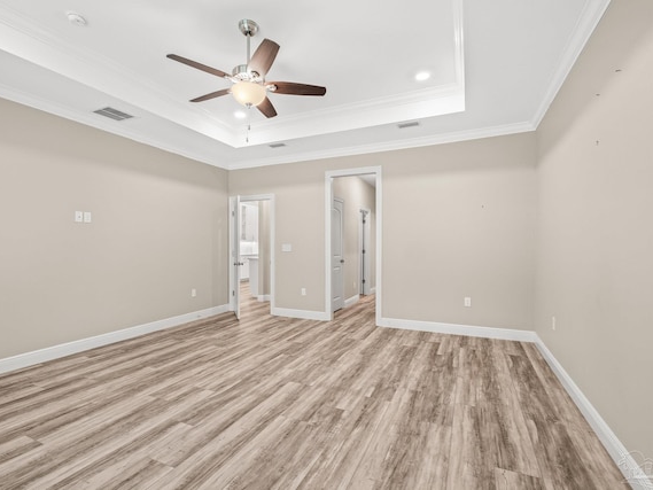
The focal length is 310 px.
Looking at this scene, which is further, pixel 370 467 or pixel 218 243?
pixel 218 243

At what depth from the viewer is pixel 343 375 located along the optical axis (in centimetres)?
315

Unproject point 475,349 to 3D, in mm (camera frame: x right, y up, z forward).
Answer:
(1856, -1308, 3961)

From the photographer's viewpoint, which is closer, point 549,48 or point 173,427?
point 173,427

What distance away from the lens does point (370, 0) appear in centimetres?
245

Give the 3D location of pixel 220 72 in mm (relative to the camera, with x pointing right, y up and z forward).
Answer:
(-872, 1413, 2520)

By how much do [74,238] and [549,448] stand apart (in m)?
5.00

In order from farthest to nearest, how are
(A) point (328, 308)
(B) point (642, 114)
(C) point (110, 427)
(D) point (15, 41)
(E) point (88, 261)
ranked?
(A) point (328, 308)
(E) point (88, 261)
(D) point (15, 41)
(C) point (110, 427)
(B) point (642, 114)

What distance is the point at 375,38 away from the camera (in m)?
2.91

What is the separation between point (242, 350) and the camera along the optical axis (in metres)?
3.85

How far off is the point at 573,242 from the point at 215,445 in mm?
3226

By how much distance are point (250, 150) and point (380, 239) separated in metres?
2.67

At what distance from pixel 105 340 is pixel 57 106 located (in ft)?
9.57

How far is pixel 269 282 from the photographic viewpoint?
7320mm

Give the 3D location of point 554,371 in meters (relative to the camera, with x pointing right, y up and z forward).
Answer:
(2.28, -1.27, 3.20)

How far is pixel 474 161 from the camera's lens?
454cm

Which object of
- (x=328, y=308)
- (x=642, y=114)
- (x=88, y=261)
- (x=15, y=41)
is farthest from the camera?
(x=328, y=308)

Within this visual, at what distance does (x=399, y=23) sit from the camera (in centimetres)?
272

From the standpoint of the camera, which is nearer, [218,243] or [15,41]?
[15,41]

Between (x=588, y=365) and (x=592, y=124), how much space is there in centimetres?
178

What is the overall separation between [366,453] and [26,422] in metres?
2.48

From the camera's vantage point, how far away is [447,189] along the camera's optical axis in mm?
4687

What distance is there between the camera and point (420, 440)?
211 cm
